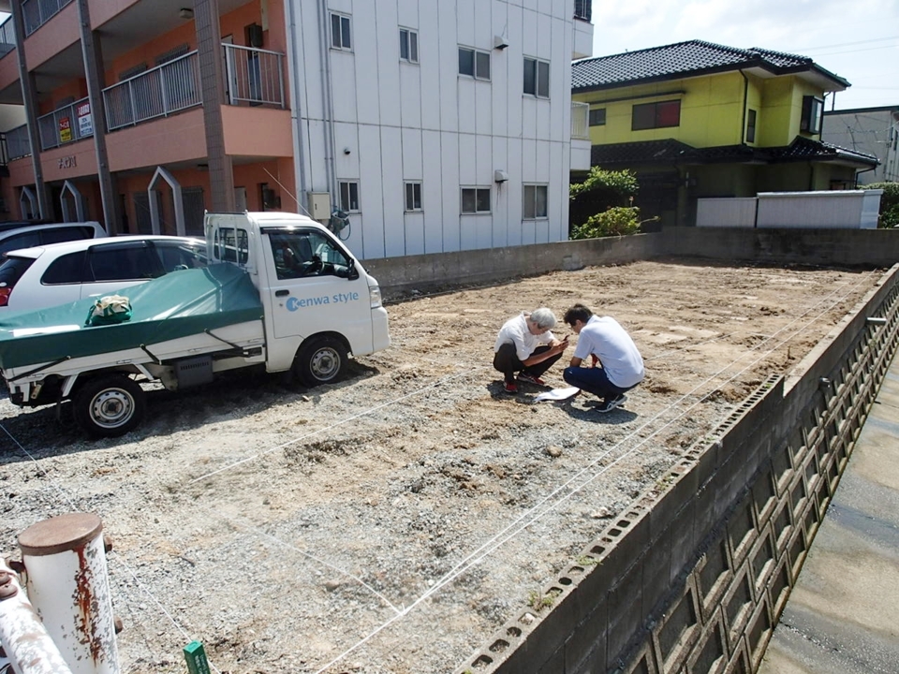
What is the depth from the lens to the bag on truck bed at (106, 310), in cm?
538.3
